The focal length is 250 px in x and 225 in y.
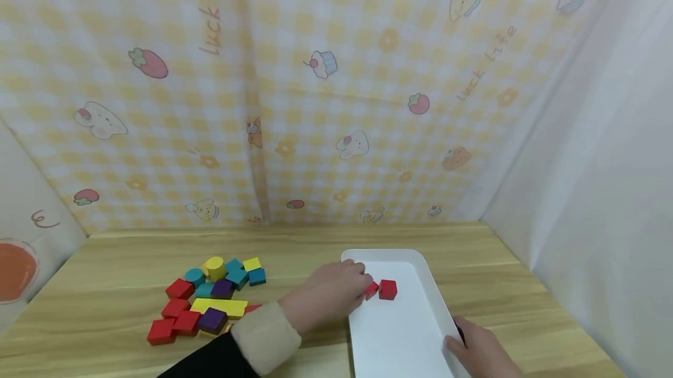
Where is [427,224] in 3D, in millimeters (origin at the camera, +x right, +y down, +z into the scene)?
(245, 112, 692)

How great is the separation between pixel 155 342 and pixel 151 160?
33.2cm

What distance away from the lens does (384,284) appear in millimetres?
488

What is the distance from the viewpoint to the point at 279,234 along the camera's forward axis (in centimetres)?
59.7

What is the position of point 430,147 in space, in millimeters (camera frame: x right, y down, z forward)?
(196, -101, 538)

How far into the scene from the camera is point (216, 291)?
1.422 ft

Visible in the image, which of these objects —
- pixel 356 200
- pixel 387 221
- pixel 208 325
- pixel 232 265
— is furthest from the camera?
pixel 387 221

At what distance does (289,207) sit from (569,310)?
0.64 meters

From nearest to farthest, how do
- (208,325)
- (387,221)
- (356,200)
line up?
(208,325) < (356,200) < (387,221)

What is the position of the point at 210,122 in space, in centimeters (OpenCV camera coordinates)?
(-21.8, -12.2, 41.1)

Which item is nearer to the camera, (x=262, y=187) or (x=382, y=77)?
(x=382, y=77)

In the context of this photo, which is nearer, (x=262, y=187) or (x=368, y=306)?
(x=368, y=306)

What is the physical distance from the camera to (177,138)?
0.42m

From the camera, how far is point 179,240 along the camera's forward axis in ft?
1.83

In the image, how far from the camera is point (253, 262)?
1.651ft

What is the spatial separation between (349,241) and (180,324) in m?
0.36

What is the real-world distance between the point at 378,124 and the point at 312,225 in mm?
325

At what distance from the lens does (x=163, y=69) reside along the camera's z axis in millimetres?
346

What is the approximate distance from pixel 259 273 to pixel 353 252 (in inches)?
7.69

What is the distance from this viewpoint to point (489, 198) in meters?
0.68

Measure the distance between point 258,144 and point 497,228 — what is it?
67.2 cm

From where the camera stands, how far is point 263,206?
0.56m

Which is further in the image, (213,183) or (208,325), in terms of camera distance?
(213,183)
